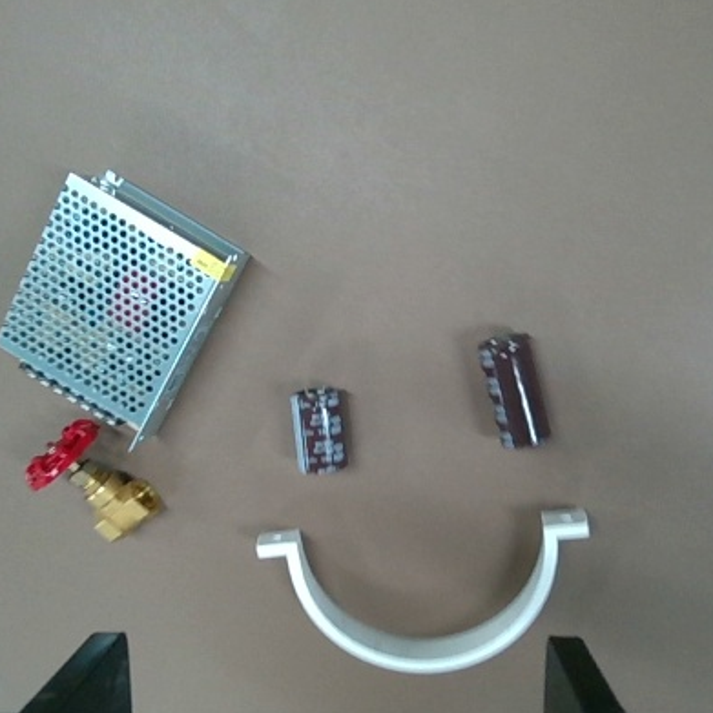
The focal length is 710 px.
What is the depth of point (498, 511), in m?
0.436
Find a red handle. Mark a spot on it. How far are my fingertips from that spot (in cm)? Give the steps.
Where the fingertips would meet: at (337, 674), depth ≈ 16.4 cm
Red handle: at (61, 456), depth ≈ 41.5 cm
Ahead = object depth - fingertip depth = 41.5 - 16.4 = 25.1 cm
Right of the fingertips ≈ -17.9 cm
Down from the fingertips ≈ -3.3 cm
Straight-line distance = sqrt(ahead^2 + right^2 + down^2) = sqrt(25.1^2 + (-17.9)^2 + (-3.3)^2) = 31.0 cm
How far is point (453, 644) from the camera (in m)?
0.444
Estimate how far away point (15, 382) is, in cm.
44.6
